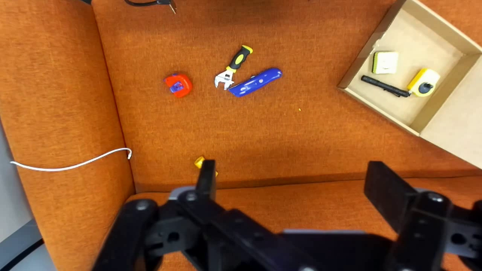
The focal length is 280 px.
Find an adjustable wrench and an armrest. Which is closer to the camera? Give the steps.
Adjustable wrench: at (223, 77), depth ≈ 69.7 cm
Armrest: at (59, 116), depth ≈ 60.2 cm
Depths: 60.2 < 69.7
Answer: armrest
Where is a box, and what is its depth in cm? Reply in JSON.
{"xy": [441, 117], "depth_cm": 68.7}
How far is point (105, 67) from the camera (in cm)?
69.8
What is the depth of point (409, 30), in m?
0.691
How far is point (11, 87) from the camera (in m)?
0.566
